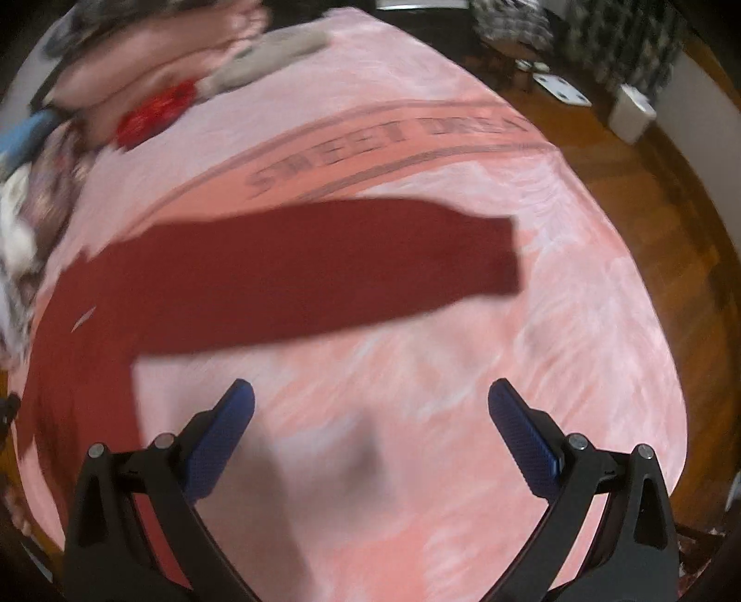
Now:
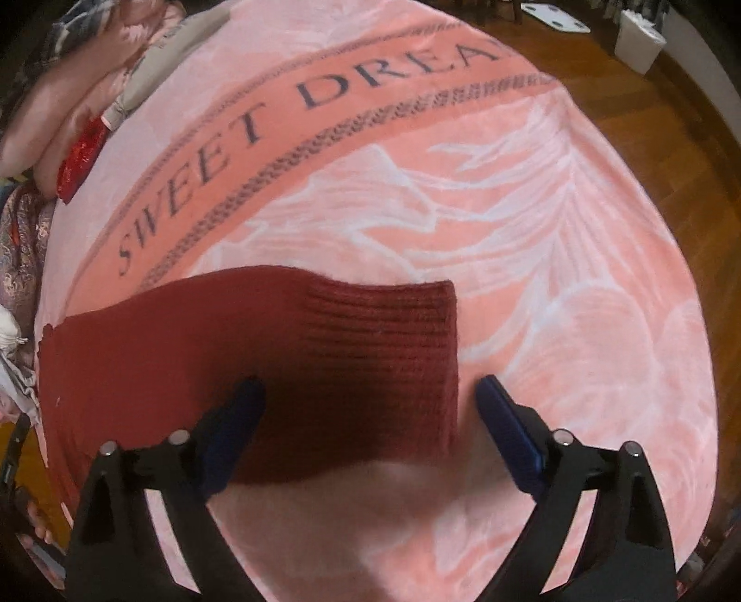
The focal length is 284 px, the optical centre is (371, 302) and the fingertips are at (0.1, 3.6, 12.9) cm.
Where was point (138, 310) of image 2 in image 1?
[295, 213]
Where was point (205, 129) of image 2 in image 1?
[353, 122]
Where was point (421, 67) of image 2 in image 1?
[486, 128]
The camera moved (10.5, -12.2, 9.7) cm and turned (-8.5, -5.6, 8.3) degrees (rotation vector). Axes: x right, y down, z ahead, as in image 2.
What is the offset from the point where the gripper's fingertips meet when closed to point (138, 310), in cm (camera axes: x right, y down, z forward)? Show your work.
Match in image 1: (295, 213)
Lens distortion: too large to triangulate
Depth by eye ≈ 14.2 cm
Right of the camera ≈ -15.6 cm
Down from the camera ≈ 0.5 cm
Offset = (right, down, depth) − fingertips = (-15.6, 0.5, 14.2) − (0.1, 3.6, 12.9) = (-15.7, -3.1, 1.3) cm
Between the fingers? no
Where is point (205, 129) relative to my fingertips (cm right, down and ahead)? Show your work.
Match in image 1: (353, 122)
Lens distortion: too large to triangulate
Depth by eye ≈ 17.6 cm
Right of the camera ≈ -14.0 cm
Down from the camera ≈ -14.5 cm
Offset = (right, down, depth) − fingertips = (-14.0, -14.5, 17.6) − (0.1, 3.6, 12.9) = (-14.1, -18.1, 4.7) cm
Between the fingers? no
